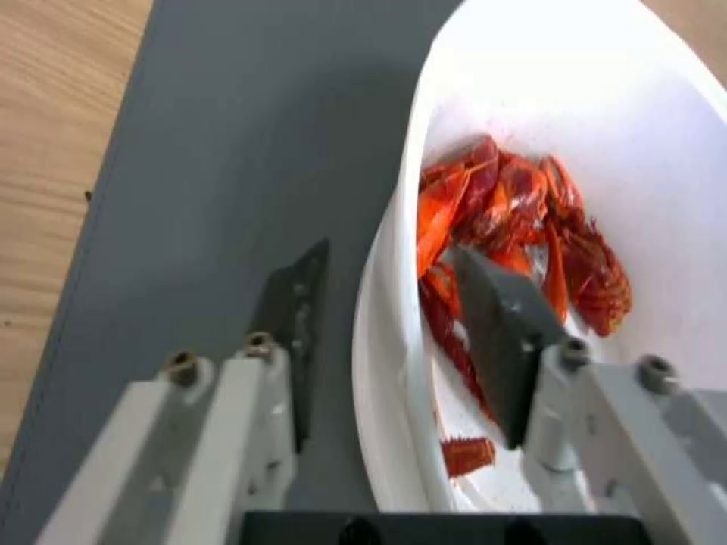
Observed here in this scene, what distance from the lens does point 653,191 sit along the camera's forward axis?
196 millimetres

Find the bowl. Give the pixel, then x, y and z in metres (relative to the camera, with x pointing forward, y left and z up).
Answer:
(576, 98), at (0.186, -0.109, 0.068)

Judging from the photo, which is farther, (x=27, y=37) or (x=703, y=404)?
(x=27, y=37)

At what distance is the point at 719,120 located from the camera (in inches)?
6.87

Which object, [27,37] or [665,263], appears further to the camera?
[665,263]

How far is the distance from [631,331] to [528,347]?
173mm

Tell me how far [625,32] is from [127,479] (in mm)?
222

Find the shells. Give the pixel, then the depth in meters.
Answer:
[523, 213], 0.181 meters

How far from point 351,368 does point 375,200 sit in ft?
0.24

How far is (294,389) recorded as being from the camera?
8.9 cm

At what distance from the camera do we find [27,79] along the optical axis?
0.531 feet

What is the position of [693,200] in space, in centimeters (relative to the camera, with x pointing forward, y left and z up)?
(18.9, -17.2, 2.9)

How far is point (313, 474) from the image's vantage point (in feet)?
0.54

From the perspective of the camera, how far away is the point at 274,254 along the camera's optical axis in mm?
182

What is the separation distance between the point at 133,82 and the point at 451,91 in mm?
151

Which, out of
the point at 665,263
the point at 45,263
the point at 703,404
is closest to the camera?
the point at 703,404

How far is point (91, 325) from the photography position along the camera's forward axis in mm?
148

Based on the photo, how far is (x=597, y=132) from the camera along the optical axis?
0.19 meters

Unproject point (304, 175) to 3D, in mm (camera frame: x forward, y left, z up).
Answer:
(198, 31, 41)
